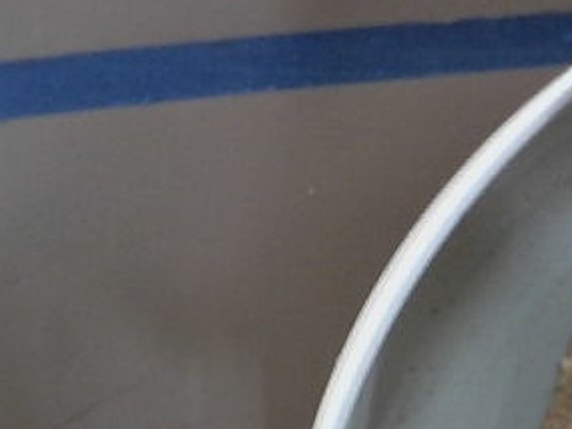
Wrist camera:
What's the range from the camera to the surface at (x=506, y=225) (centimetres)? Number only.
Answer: 16.1
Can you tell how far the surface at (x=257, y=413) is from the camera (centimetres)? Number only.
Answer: 19.2
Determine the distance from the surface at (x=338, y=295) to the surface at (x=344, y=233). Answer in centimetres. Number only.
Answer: 1.3
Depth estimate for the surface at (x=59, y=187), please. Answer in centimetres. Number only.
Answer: 17.2
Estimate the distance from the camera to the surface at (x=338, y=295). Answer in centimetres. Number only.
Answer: 19.1
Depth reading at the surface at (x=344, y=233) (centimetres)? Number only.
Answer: 18.9
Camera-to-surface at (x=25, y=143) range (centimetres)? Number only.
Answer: 16.9
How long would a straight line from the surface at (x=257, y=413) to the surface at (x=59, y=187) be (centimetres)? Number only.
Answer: 6.3
